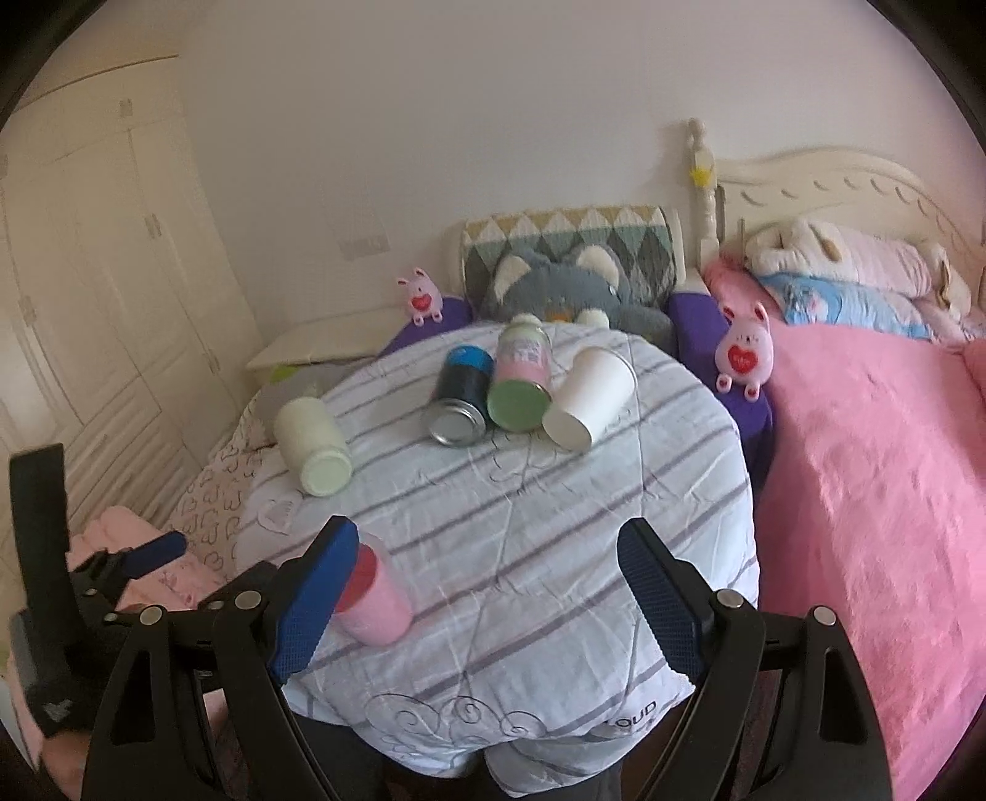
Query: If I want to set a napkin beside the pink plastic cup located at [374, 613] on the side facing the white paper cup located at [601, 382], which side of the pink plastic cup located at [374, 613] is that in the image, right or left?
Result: right
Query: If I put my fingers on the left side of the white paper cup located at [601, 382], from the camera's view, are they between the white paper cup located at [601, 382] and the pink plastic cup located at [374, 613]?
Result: yes
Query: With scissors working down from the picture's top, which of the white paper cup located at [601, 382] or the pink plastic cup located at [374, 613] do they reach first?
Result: the white paper cup
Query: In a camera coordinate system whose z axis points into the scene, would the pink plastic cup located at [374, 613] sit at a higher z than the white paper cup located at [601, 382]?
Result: no
